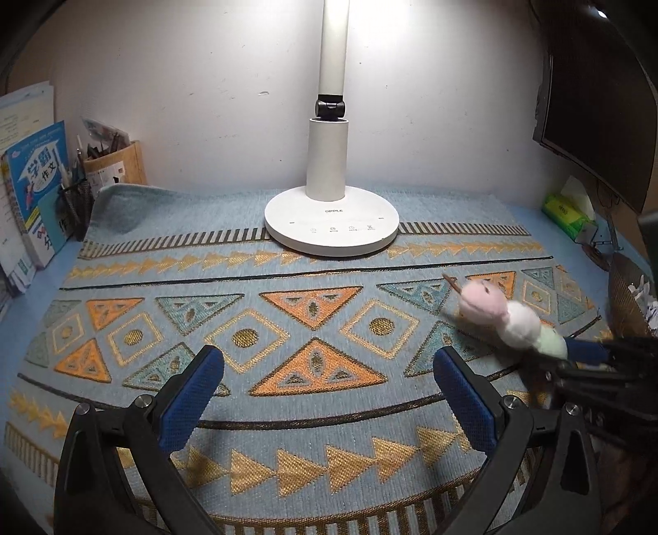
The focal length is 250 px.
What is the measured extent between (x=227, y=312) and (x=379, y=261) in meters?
0.15

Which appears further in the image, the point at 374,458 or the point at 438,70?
the point at 438,70

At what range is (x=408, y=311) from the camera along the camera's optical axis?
0.20 m

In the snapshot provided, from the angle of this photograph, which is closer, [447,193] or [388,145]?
[388,145]

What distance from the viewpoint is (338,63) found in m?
0.20

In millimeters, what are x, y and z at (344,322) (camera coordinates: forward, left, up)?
(186, -13, -35)

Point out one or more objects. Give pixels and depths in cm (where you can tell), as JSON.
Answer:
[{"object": "dark monitor", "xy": [596, 103]}, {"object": "white desk lamp", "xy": [331, 222], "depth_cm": 26.3}, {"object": "pen holder", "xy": [111, 169]}, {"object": "plush", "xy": [506, 315], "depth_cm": 14.0}, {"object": "green tissue pack", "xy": [570, 214]}]

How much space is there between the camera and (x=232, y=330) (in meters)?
0.17

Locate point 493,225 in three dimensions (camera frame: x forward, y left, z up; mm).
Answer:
(332, -264, 78)

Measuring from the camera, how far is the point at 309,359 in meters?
0.16

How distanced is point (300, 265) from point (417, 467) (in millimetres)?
190

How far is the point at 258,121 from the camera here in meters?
0.29

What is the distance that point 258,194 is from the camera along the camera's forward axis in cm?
34.8

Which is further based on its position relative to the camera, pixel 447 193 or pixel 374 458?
pixel 447 193

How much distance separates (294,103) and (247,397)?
0.34m

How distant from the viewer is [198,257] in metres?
0.24

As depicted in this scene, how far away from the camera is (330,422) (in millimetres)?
128

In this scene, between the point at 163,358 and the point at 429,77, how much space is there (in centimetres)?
46.0
